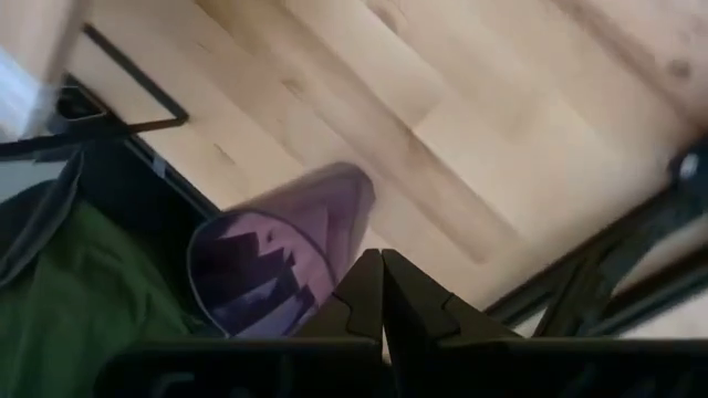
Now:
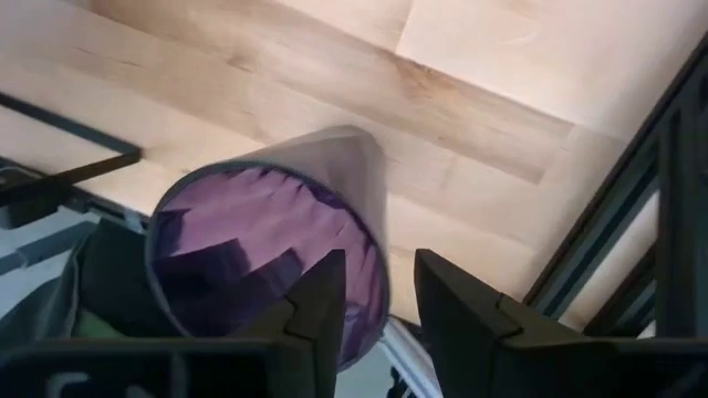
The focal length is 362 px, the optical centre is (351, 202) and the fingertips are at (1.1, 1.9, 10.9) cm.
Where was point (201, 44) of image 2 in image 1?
[266, 60]
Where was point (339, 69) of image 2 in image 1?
[364, 121]
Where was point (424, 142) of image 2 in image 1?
[407, 201]
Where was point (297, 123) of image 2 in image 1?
[316, 147]
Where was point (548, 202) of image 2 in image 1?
[479, 280]
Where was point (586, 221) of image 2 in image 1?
[495, 309]
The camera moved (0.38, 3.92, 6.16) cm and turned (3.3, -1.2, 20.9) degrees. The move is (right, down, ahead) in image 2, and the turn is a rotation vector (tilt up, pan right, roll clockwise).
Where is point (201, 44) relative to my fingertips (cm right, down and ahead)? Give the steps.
In image 1: (266, 60)
Lens distortion: small
With the camera's turn undone = (266, 60) rotated by (-3.3, 1.2, -20.9) degrees = (235, 121)
Shift in y = 121 - 44 = 77 px
Pixels from centre = 121 - 202 = -81 px
Depth = (focal length × move down - pixels from centre × move ahead) / shift = (362 × 3.92 - (-81) × 6.16) / 77 = (1419.04 - (-498.96)) / 77 = 1918 / 77 = 24.9 cm
Right of the camera ≈ -10.4 cm
Down from the camera ≈ -11.0 cm
Offset = (right, down, depth) - fingertips = (-10.4, -11.0, 24.9) - (1.1, 1.9, 10.9) = (-11.5, -12.9, 14.0) cm
Between the fingers? no
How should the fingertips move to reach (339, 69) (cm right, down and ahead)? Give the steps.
In image 1: (364, 121)
Lens distortion: small
With the camera's turn undone = (364, 121) rotated by (-3.3, 1.2, -20.9) degrees = (346, 142)
Shift in y = 142 - 69 = 73 px
Pixels from centre = 142 - 202 = -60 px
Depth = (focal length × move down - pixels from centre × move ahead) / shift = (362 × 3.92 - (-60) × 6.16) / 73 = (1419.04 - (-369.6)) / 73 = 1788.64 / 73 = 24.5 cm
Right of the camera = (x - centre x) × depth / focal length = (339 - 351) × 24.5 / 362 = -0.8 cm
Down from the camera = (y - centre y) × depth / focal length = (69 - 202) × 24.5 / 362 = -9.0 cm
Offset = (right, down, depth) - fingertips = (-0.8, -9.0, 24.5) - (1.1, 1.9, 10.9) = (-1.9, -10.9, 13.6) cm
Between the fingers? no
